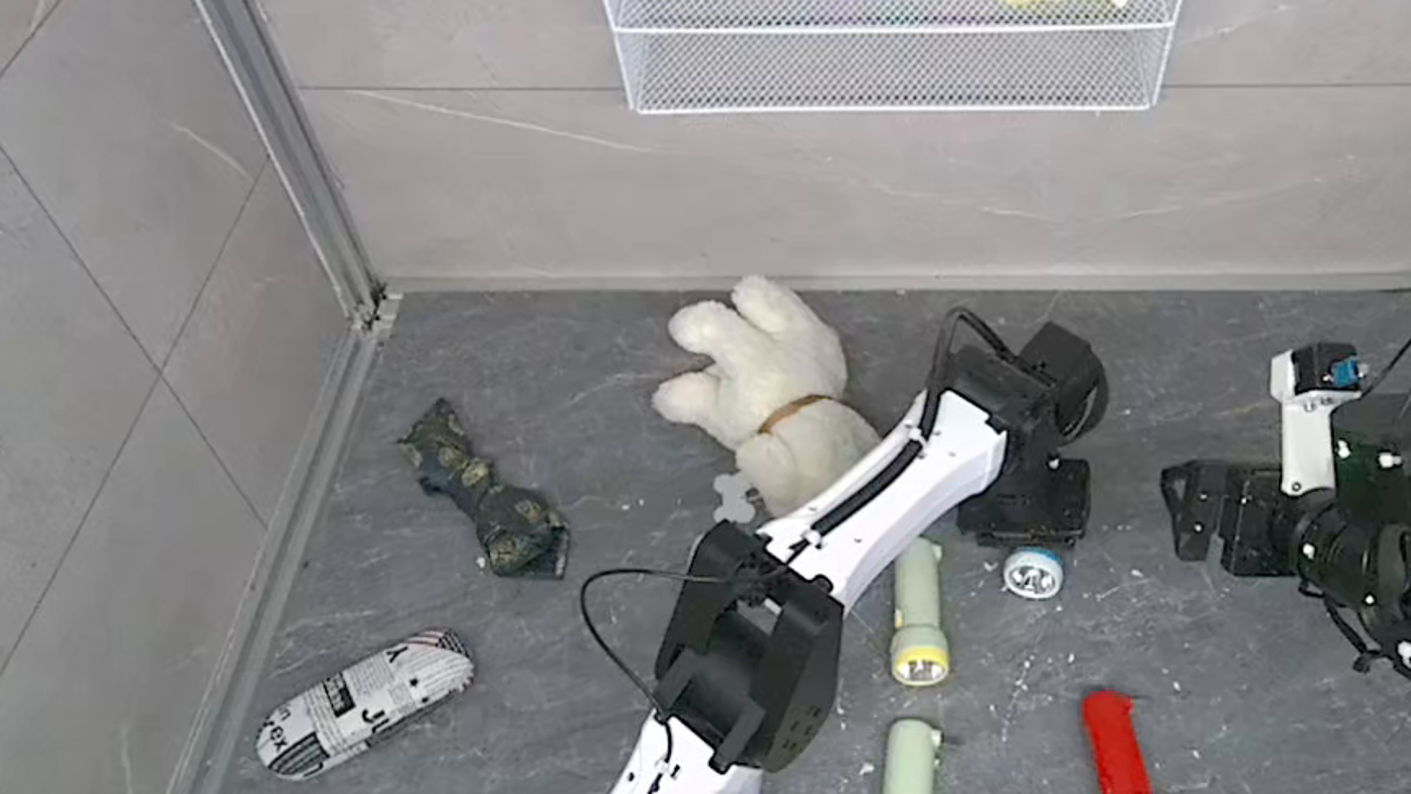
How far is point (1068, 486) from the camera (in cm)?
94.6
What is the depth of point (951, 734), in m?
0.924
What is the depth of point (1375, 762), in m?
0.917
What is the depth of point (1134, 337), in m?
1.198
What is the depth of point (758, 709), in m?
0.672
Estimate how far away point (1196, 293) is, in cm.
122.4
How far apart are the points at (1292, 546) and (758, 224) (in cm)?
67.2
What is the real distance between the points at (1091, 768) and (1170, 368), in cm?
42.8
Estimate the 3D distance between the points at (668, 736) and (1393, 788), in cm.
56.6
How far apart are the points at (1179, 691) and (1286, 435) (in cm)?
30.3
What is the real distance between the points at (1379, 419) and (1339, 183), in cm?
61.9
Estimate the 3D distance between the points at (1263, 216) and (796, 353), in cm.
51.5
